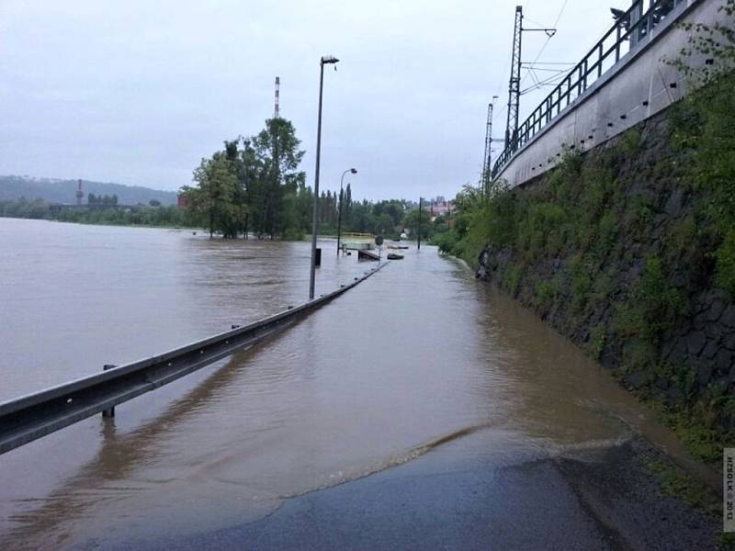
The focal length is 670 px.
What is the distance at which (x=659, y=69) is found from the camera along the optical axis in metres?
11.4

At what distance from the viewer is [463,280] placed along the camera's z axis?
3228 centimetres

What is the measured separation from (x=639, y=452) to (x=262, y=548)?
3.74 meters

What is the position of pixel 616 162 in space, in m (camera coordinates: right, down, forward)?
(4.97, -2.27, 13.38)

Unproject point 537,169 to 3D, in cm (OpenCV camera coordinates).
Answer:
(610, -382, 2406)

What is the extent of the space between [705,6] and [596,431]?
22.0ft

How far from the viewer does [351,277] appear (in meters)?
34.1

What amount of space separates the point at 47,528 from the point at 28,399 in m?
1.02

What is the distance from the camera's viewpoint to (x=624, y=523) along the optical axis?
441 cm

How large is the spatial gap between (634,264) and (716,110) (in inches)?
172

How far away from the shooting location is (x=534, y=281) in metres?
18.6

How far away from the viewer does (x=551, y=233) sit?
17469 millimetres

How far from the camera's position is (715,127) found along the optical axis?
647cm

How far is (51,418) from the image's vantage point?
5164 mm

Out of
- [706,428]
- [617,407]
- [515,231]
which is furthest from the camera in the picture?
[515,231]

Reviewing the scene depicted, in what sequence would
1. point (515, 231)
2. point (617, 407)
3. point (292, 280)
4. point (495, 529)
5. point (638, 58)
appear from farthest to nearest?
point (292, 280) → point (515, 231) → point (638, 58) → point (617, 407) → point (495, 529)

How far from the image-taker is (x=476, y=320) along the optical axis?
16219 millimetres

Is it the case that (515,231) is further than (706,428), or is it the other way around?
(515,231)

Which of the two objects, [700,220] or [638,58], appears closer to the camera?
[700,220]

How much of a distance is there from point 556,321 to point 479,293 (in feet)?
34.1

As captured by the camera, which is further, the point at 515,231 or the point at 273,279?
the point at 273,279

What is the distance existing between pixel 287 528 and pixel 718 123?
17.4 feet

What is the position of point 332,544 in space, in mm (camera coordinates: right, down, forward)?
(-212, 1614, 4016)
